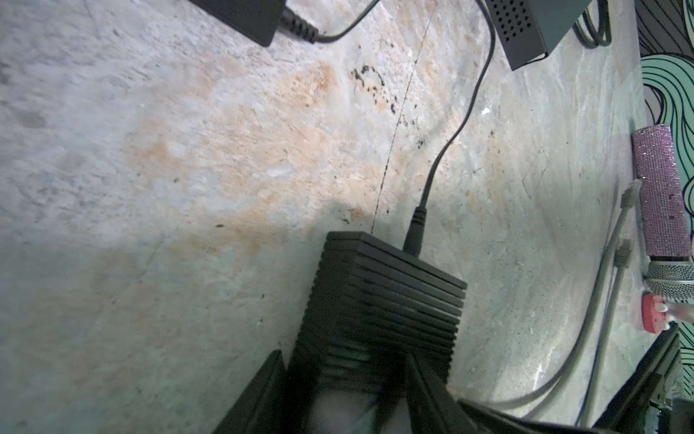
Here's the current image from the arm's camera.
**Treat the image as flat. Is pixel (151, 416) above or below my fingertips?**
below

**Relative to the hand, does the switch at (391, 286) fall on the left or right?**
right

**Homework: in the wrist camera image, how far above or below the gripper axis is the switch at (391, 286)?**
1 inch up

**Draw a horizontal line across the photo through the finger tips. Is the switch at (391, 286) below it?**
no

